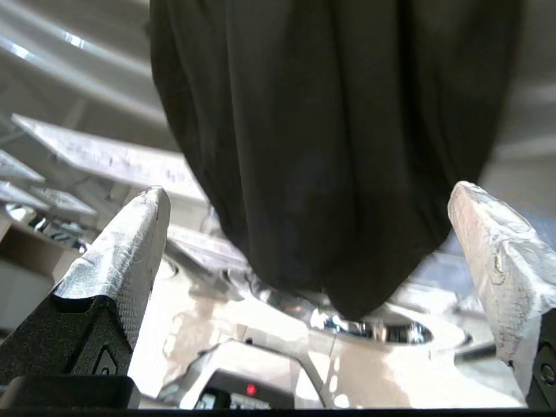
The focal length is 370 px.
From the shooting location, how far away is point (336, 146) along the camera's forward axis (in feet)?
0.654

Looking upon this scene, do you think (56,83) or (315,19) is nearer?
(315,19)

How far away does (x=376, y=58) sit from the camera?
17.5cm

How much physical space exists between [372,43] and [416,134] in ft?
0.188

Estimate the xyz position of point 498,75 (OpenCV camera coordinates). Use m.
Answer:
(0.101, -0.061, 0.172)

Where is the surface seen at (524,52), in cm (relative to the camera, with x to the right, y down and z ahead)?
(10.7, -6.8, 16.3)

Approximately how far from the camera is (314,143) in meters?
0.197

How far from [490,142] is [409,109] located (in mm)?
45

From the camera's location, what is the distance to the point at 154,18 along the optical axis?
0.205m

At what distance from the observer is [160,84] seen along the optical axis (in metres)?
0.224

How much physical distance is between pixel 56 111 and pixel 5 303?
162.1cm

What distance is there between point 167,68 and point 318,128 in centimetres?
9.6

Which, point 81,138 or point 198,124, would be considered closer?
point 198,124

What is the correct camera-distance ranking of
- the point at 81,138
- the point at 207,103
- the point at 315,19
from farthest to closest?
the point at 81,138
the point at 207,103
the point at 315,19

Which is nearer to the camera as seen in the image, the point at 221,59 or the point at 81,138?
the point at 221,59

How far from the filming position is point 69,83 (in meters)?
0.252

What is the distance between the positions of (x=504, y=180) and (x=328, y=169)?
0.312 ft

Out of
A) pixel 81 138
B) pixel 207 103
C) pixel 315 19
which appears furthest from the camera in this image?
pixel 81 138

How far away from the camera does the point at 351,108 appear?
0.629ft

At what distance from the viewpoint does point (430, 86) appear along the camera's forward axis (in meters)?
0.185

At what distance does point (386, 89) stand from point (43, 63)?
21.8 cm

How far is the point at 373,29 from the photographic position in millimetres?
168

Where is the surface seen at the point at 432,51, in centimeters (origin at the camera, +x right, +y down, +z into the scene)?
(7.1, -7.2, 17.2)
